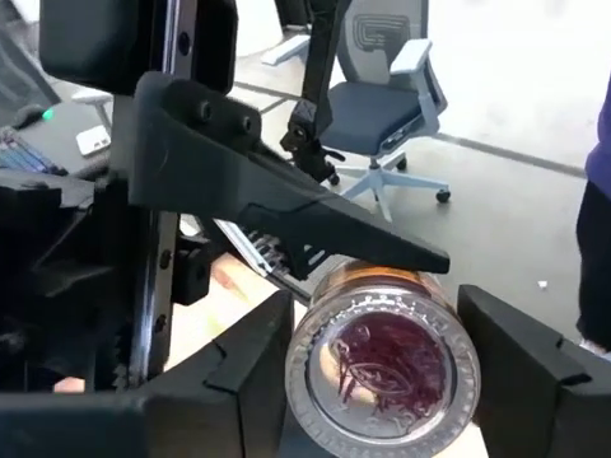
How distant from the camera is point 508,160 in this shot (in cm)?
213.1

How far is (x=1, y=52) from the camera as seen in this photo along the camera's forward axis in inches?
71.45

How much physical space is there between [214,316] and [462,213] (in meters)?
1.57

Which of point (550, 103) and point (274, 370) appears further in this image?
point (550, 103)

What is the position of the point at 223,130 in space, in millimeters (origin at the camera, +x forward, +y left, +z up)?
(113, 22, 27)

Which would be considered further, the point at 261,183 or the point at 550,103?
the point at 550,103

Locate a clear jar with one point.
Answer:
(383, 360)

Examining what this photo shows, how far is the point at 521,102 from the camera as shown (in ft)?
8.35

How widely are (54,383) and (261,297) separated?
0.54m

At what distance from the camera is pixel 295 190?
10.0cm

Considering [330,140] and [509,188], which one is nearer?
[330,140]

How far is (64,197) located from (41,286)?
26 millimetres

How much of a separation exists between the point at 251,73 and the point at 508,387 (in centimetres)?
421.3

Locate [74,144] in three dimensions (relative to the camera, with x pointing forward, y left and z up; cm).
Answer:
(110.2, 59.5, 21.9)

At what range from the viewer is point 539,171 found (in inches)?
79.51

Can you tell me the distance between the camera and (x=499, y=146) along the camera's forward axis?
2244 millimetres

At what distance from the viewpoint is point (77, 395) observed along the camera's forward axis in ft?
0.12

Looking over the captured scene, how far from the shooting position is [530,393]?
0.06 meters
